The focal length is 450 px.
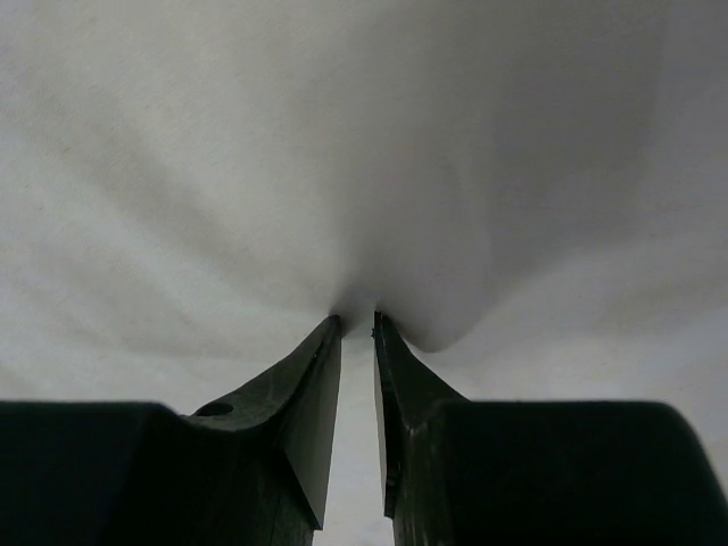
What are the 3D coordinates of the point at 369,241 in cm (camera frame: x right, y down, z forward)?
(-0.1, -0.8, 12.6)

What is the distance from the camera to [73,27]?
0.304ft

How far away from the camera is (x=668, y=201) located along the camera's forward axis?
11.9 cm

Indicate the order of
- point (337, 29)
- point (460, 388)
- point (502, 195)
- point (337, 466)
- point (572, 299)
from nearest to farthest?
point (337, 29)
point (502, 195)
point (572, 299)
point (460, 388)
point (337, 466)

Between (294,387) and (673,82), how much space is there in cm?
10.7

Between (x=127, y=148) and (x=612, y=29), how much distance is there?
0.114m

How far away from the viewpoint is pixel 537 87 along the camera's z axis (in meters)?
0.101

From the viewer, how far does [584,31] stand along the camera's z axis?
9.4 centimetres

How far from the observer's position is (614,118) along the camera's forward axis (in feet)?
0.346

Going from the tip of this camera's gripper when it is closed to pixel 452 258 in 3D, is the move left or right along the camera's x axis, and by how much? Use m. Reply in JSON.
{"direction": "right", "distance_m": 0.028}

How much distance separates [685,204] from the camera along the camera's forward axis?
0.119 metres

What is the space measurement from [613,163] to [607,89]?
0.019 metres

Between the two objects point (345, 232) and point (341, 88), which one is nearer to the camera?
point (341, 88)

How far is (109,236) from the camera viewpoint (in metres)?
0.124

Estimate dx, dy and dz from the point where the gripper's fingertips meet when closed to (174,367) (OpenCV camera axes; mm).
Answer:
(-65, 16, 8)

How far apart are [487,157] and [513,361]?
0.077m

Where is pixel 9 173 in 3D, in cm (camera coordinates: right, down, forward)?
(-9.2, -2.5, 11.2)

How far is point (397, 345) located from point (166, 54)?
86 millimetres

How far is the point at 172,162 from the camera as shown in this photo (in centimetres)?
11.1

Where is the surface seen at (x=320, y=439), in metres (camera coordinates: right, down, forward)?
(-0.013, 0.042, 0.111)

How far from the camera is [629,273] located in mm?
134

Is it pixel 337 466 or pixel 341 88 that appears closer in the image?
pixel 341 88

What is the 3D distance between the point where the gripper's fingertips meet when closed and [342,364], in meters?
0.017

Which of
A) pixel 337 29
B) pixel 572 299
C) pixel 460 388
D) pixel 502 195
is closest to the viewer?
pixel 337 29

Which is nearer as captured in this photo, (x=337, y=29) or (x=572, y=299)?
(x=337, y=29)

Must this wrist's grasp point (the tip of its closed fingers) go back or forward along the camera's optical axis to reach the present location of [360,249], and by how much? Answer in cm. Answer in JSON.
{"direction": "back", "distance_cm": 2.2}

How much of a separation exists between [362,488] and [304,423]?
13.9 cm
